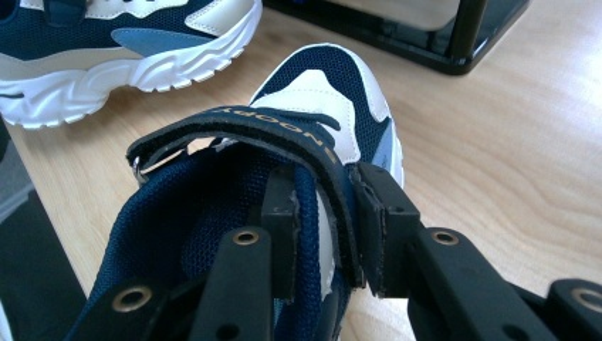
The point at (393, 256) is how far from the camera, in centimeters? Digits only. 7.6
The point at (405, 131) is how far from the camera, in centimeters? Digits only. 21.6
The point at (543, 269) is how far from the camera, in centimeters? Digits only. 15.3
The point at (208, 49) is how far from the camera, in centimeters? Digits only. 23.7
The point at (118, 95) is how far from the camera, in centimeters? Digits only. 29.9
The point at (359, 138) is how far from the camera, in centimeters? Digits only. 13.5
